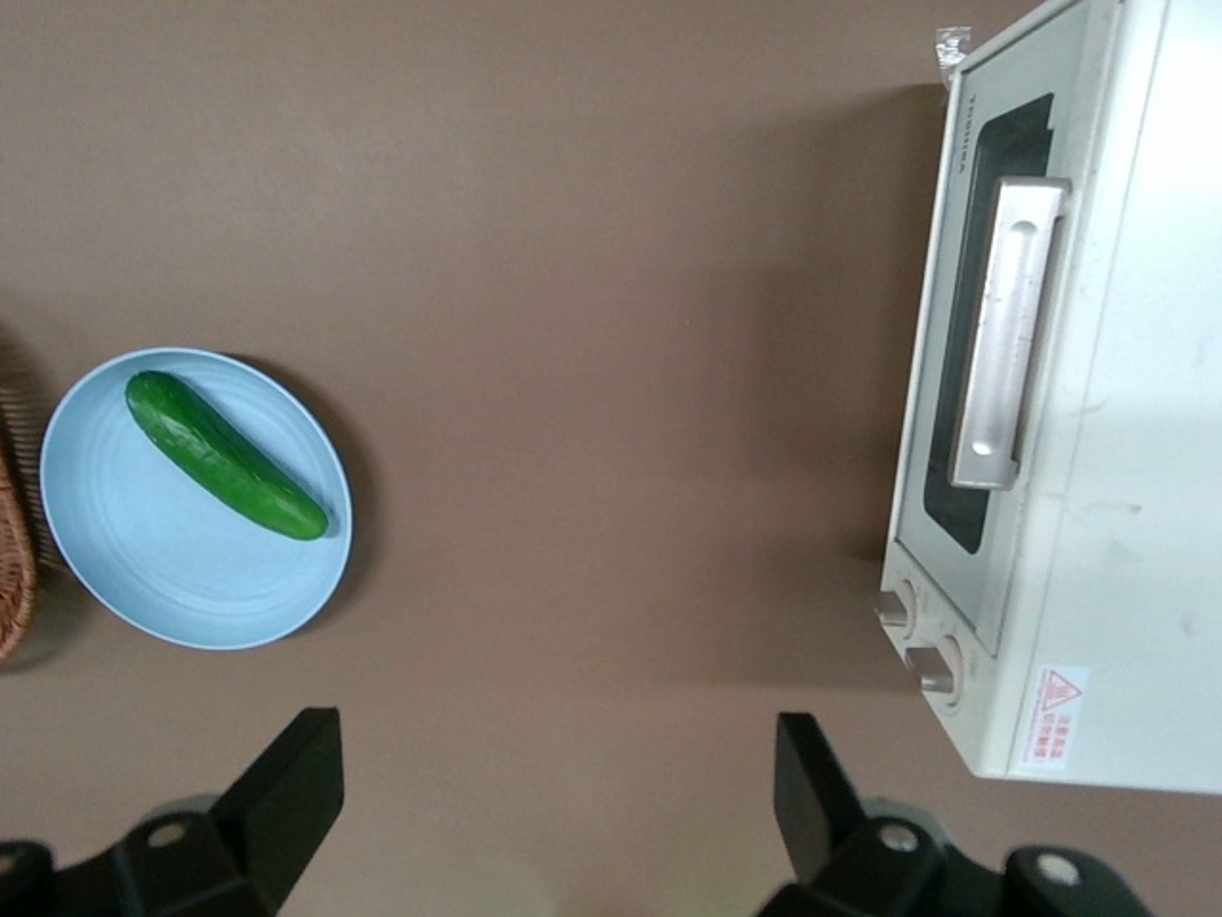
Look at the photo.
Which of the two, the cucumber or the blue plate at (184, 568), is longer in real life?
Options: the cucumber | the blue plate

the blue plate

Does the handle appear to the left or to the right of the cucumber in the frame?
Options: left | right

right

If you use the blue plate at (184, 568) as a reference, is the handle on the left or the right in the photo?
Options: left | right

right

